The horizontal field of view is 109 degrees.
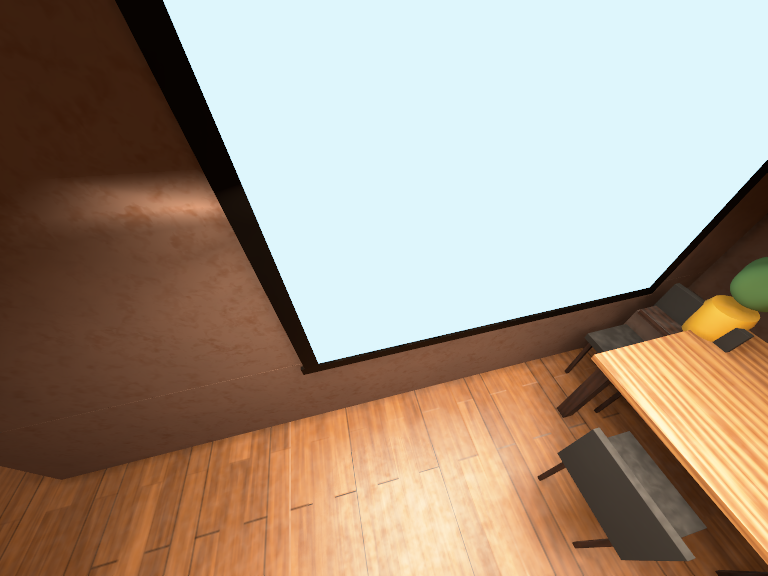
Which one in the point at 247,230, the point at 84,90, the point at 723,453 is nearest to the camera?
the point at 84,90

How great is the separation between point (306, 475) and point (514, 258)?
5.716 ft

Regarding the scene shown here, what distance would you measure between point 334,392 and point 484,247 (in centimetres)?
129.3

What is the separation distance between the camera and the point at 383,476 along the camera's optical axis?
1698 millimetres

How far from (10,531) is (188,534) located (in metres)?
1.055

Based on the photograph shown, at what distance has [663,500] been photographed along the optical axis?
1.198 meters

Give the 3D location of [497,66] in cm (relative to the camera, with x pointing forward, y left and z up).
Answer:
(69.8, -28.6, 55.8)

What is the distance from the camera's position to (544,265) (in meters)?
1.313

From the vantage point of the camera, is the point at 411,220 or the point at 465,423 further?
the point at 465,423

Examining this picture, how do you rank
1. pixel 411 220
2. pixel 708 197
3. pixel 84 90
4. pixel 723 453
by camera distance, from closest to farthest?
pixel 84 90 → pixel 411 220 → pixel 723 453 → pixel 708 197

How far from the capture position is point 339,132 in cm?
71.9

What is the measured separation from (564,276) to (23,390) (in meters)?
2.472

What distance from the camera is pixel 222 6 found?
1.721 ft

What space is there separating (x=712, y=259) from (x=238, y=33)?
2632 mm

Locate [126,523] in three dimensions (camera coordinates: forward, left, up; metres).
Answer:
(1.595, 1.481, -1.355)

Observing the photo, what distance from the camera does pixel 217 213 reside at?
82.6cm

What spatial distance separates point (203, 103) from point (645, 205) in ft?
5.324

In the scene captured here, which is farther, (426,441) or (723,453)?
(426,441)

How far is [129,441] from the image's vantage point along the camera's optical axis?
162.4 cm

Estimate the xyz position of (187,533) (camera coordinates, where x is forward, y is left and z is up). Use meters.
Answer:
(1.552, 1.100, -1.375)

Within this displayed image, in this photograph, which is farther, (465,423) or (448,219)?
(465,423)

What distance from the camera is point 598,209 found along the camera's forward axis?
1136 mm

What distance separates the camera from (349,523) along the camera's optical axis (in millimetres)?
1552
